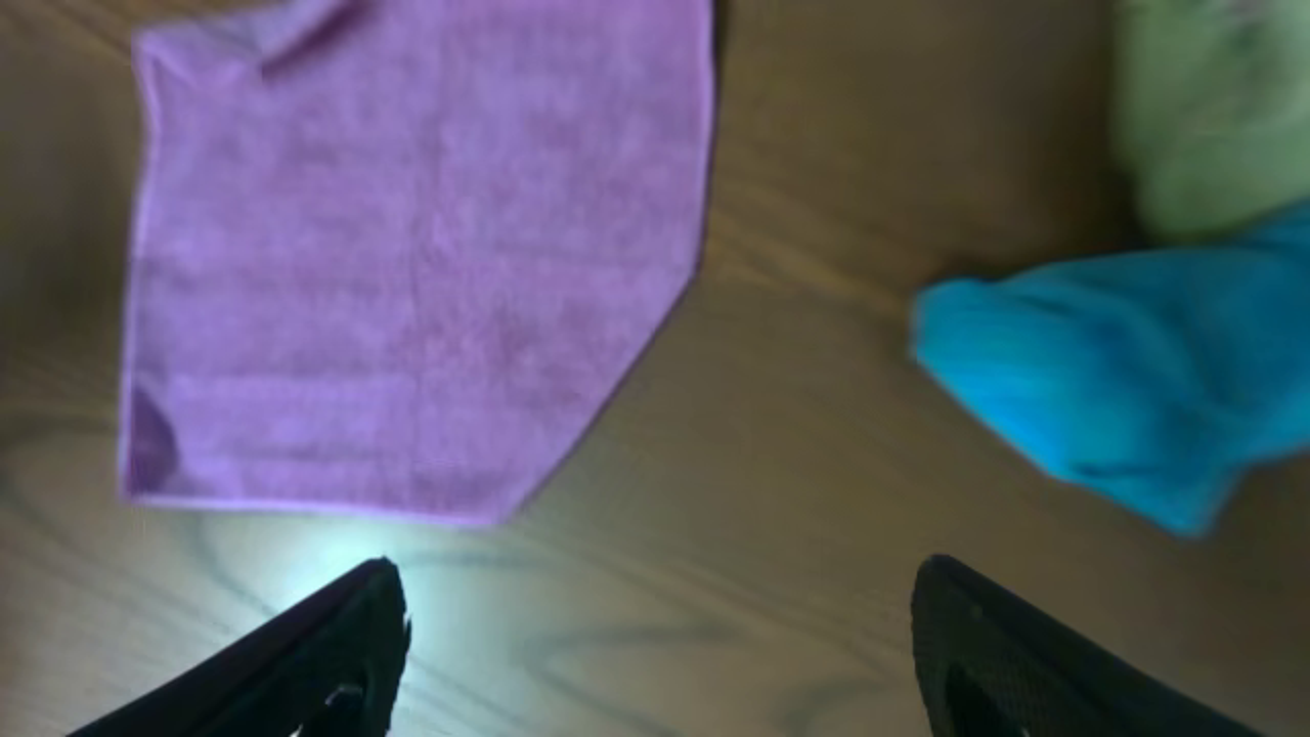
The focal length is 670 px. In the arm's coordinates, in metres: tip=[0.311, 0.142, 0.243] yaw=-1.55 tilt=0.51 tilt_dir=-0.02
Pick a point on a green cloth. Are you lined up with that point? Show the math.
Green cloth: pixel (1212, 125)
Going straight down, the gripper lands at: (640, 472)
Gap right in the picture ≈ 0.272 m
Gap up in the picture ≈ 0.169 m
Picture right, in the arm's axes = (cos(yaw), sin(yaw)) = (cos(-1.55), sin(-1.55)) = (0.021, -1.000)
Picture up, in the arm's axes = (-sin(yaw), cos(yaw)) = (1.000, 0.021)
Move = gap right * picture right + gap up * picture up = 0.272 * (0.021, -1.000) + 0.169 * (1.000, 0.021) = (0.175, -0.268) m
Goal = tip + move = (0.311, 0.142) + (0.175, -0.268) = (0.486, -0.126) m
Length of the move = sqrt(0.175^2 + (-0.268)^2) = 0.320 m
Lined up (within 0.02 m)? 0.320 >= 0.02, so no
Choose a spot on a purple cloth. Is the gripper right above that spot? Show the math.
Purple cloth: pixel (420, 203)
Going straight down, the gripper lands at: (640, 472)
Gap right in the picture ≈ -0.120 m
Gap up in the picture ≈ 0.143 m
Picture right, in the arm's axes = (cos(yaw), sin(yaw)) = (cos(-1.55), sin(-1.55)) = (0.021, -1.000)
Picture up, in the arm's axes = (-sin(yaw), cos(yaw)) = (1.000, 0.021)
Move = gap right * picture right + gap up * picture up = -0.120 * (0.021, -1.000) + 0.143 * (1.000, 0.021) = (0.140, 0.123) m
Goal = tip + move = (0.311, 0.142) + (0.140, 0.123) = (0.451, 0.265) m
Length of the move = sqrt(0.140^2 + 0.123^2) = 0.186 m
Lined up (within 0.02 m)? 0.186 >= 0.02, so no
